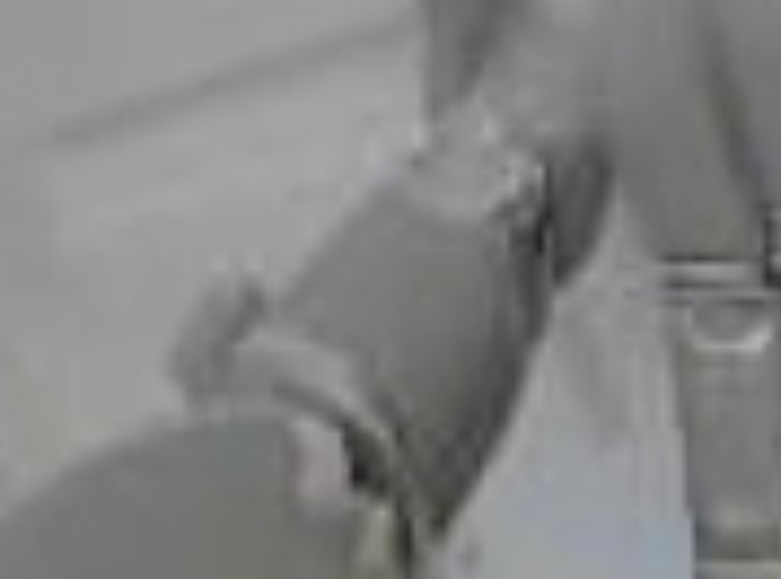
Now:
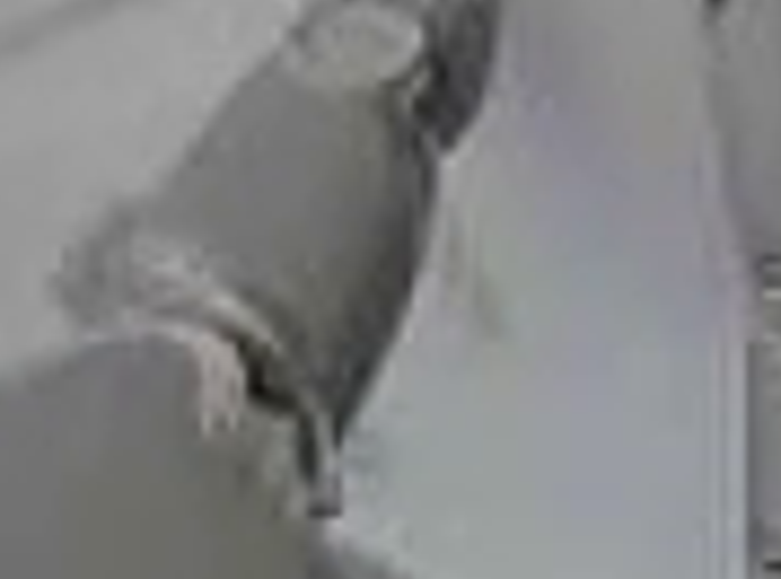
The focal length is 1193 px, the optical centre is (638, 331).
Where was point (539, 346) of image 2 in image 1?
[663, 458]
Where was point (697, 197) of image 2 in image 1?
out of view
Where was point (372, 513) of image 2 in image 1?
out of view
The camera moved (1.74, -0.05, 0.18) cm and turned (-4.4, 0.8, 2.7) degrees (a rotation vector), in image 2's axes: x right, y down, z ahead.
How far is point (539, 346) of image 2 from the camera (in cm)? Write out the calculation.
In image 1: (663, 458)
Lens distortion: too large to triangulate
Depth by eye ≈ 19.1 cm
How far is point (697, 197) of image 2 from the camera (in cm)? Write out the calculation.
In image 1: out of view, so can't triangulate
Depth by eye ≈ 16.0 cm
